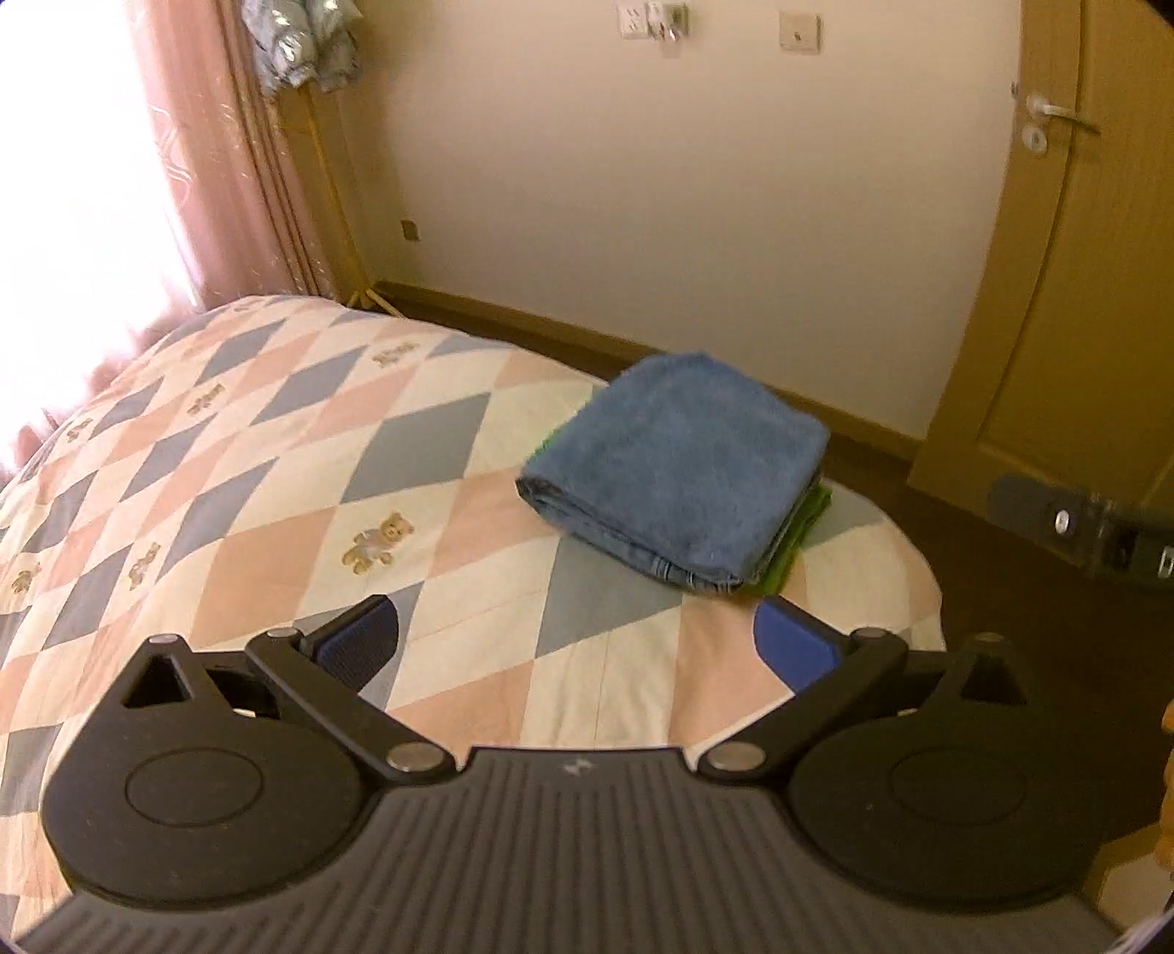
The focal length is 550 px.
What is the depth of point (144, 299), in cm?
122.4
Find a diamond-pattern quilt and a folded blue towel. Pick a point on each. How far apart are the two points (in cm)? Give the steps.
Diamond-pattern quilt: at (242, 477), depth ~ 56.5 cm
Folded blue towel: at (682, 462), depth ~ 49.0 cm
Difference in the image plane ~ 49.8 cm
Depth difference = 56.5 - 49.0 = 7.5 cm
Total distance = sqrt(difference in the image plane**2 + depth difference**2) = sqrt(49.8**2 + 7.5**2) = 50.4 cm
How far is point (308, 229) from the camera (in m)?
1.567
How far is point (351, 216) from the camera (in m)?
1.794
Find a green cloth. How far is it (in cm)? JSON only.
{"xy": [796, 532], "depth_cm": 46.9}
